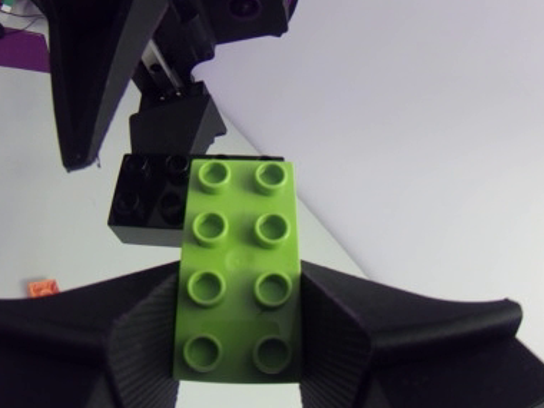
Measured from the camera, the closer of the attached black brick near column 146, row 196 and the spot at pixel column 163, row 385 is the spot at pixel column 163, row 385.
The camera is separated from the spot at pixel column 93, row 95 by 79 millimeters.
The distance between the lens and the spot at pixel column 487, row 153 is 600 millimeters.
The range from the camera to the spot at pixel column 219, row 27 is 156 millimeters.
